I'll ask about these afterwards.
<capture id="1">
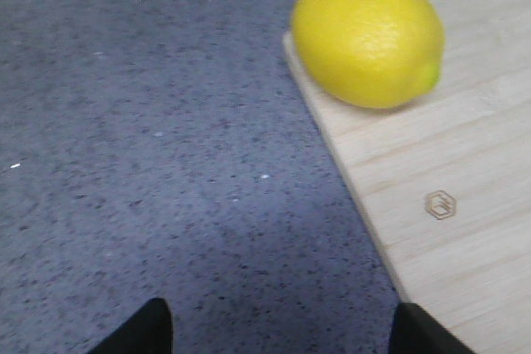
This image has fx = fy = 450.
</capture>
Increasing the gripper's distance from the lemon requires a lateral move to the left.
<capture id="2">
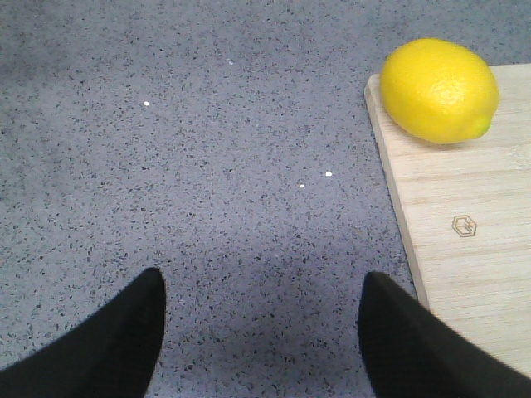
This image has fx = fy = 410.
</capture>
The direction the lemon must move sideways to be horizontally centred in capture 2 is left.
